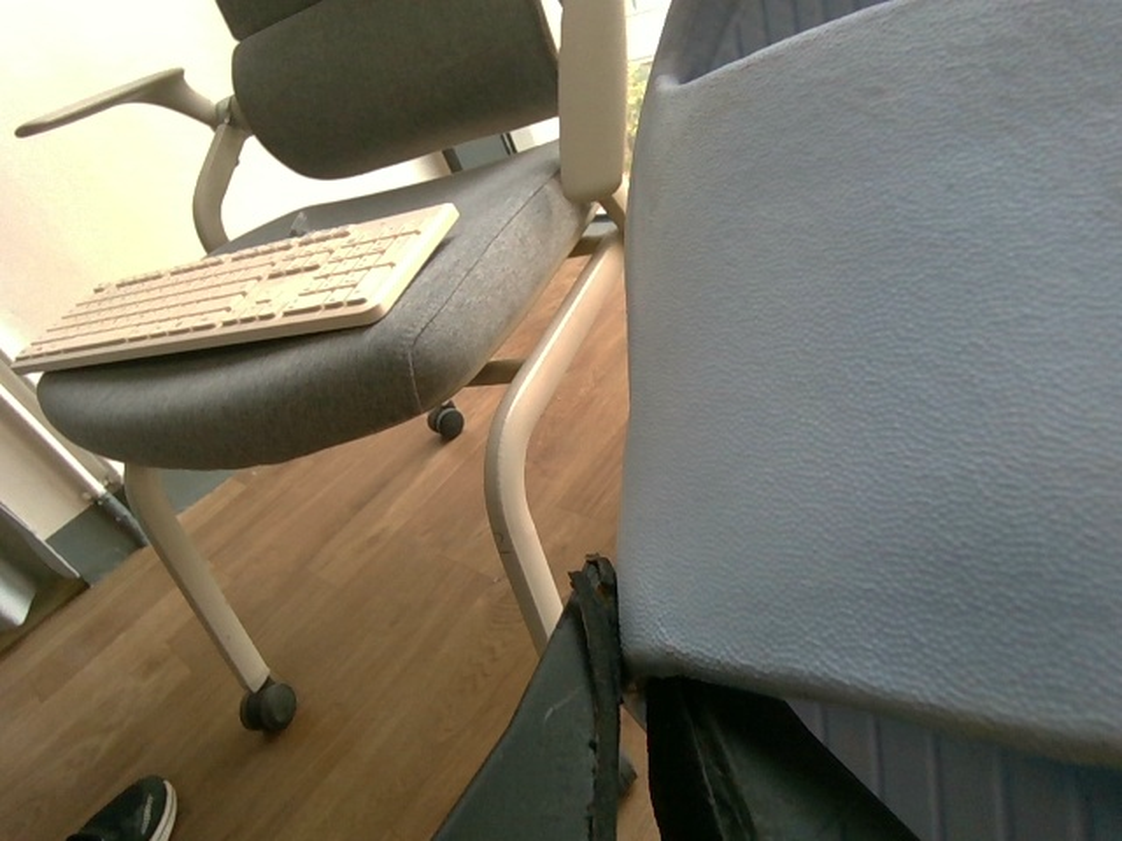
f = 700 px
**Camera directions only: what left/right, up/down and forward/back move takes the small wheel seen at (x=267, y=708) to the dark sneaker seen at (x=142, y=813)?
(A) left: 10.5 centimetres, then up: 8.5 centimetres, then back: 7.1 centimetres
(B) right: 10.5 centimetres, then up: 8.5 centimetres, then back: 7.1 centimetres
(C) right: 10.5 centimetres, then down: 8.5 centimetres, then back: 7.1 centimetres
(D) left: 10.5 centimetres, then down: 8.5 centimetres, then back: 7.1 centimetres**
(D) left: 10.5 centimetres, then down: 8.5 centimetres, then back: 7.1 centimetres

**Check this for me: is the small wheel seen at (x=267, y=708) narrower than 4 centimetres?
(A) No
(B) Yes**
(A) No

